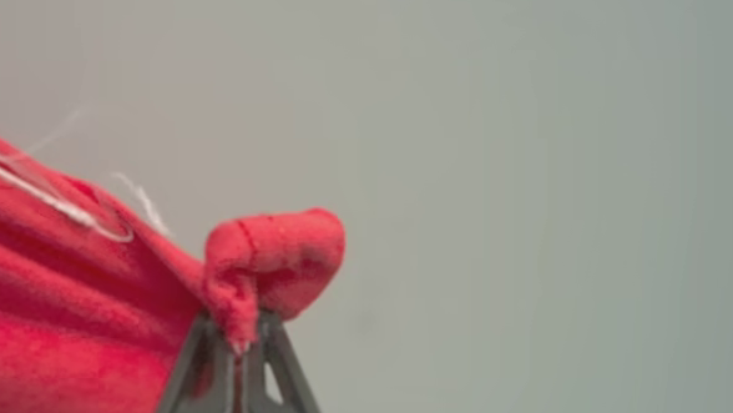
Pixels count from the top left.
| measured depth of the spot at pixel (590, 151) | 239 millimeters |
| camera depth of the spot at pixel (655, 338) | 262 millimeters |
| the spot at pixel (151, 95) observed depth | 217 millimeters |
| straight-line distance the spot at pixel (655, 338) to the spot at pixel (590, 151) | 81 millimeters |
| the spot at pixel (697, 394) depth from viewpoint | 272 millimeters |
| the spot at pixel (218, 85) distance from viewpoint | 218 millimeters |
